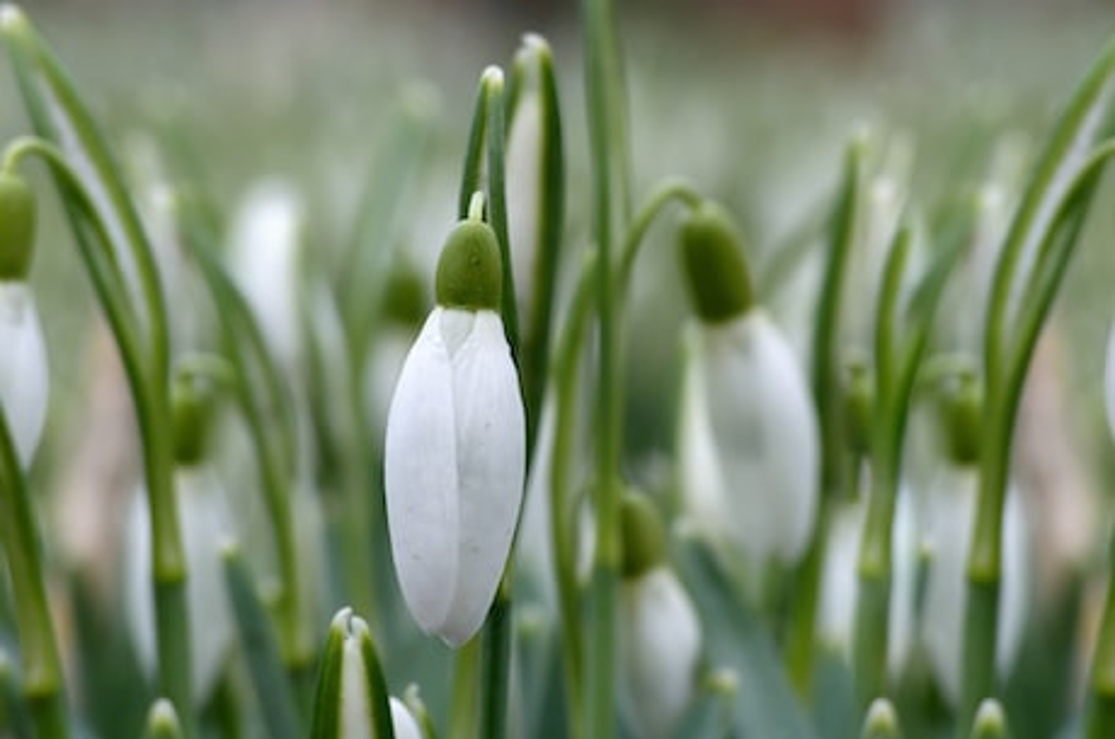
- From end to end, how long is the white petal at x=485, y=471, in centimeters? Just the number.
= 1.9
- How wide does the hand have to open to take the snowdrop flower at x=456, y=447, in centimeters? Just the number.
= 0.8
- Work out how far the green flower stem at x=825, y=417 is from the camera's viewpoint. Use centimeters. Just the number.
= 24.3
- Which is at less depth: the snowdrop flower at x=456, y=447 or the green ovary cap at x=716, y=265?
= snowdrop flower
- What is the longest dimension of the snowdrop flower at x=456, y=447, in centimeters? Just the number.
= 2.4
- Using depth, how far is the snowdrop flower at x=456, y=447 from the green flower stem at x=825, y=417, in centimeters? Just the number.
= 6.3
